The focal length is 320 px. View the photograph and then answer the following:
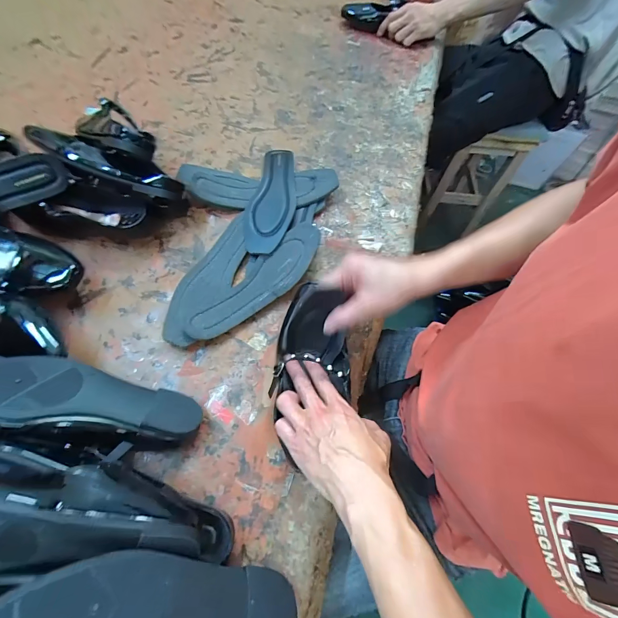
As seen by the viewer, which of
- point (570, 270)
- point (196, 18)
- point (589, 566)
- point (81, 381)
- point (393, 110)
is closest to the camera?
point (589, 566)

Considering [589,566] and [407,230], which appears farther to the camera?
[407,230]

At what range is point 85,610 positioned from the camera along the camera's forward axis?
0.716ft

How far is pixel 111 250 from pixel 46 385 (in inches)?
9.62

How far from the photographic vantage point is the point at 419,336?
0.539 metres

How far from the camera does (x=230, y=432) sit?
1.278ft

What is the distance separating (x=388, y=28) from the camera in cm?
78.6

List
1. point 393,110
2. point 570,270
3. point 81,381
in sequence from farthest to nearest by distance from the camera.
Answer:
point 393,110 > point 81,381 > point 570,270

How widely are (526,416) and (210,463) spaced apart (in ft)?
1.069

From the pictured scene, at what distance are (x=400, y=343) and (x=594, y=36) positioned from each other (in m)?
0.948

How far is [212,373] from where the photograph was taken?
42.0 centimetres

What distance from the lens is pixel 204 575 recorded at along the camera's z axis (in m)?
0.273

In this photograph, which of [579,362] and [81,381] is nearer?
[579,362]

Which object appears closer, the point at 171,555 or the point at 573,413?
the point at 573,413

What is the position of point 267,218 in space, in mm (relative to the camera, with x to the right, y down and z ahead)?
(-67, -144, 507)

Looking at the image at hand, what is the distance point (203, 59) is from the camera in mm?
733

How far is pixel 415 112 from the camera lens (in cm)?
68.0

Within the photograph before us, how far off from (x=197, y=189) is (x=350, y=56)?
582 mm

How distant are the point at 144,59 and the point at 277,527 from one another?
0.951 meters

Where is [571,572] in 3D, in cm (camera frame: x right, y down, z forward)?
(15.7, 15.8, 19.1)

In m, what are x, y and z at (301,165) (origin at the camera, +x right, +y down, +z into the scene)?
(-0.015, -0.266, 0.588)

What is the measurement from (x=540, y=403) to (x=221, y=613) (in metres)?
0.299

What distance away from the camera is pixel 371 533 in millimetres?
261
